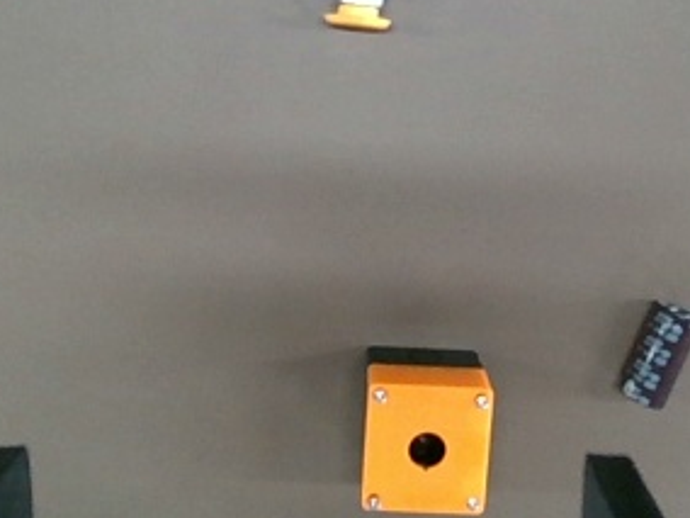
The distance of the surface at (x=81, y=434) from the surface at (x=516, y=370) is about 28 centimetres.
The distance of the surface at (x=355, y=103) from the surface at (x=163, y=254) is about 15 centimetres.
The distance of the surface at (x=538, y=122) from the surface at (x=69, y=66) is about 29 centimetres.
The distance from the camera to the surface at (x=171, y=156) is 58 centimetres.
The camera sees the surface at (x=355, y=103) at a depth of 57 centimetres.
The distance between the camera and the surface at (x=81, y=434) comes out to 62 centimetres.
